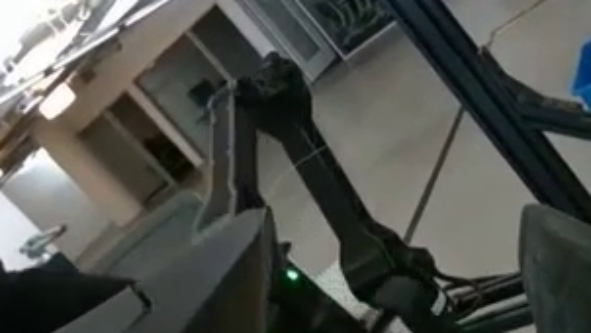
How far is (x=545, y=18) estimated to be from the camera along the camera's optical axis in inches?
165.29

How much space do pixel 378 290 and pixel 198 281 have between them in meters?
0.69

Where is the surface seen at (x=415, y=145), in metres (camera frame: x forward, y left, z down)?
(4.083, -0.793, -0.138)

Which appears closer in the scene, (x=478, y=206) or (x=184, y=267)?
(x=184, y=267)

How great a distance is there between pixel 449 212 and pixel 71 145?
3623mm

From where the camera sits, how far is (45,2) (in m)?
5.19

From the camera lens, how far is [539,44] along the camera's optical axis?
153.03 inches

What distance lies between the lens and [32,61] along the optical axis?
547.5cm

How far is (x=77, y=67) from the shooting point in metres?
5.59

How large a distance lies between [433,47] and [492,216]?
7.777 feet

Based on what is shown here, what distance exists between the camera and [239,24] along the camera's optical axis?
5.56 metres

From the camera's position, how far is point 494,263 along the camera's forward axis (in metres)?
2.47

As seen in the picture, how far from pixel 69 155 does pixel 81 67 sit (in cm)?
78.3

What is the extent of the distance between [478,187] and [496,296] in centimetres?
244.0

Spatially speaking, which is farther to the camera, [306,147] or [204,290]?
[306,147]

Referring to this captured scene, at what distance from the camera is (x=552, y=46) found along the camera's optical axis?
368.9 centimetres

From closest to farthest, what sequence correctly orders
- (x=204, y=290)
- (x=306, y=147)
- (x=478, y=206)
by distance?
(x=204, y=290)
(x=306, y=147)
(x=478, y=206)

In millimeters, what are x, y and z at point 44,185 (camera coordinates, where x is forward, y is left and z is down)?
(5380, 2085, 145)

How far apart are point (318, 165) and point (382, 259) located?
5.19 inches

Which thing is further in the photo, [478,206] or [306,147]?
[478,206]

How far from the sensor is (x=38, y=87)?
5.45 m

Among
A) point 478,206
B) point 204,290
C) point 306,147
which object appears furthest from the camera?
point 478,206

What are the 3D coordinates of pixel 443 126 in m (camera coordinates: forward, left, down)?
(4.017, -0.961, -0.262)
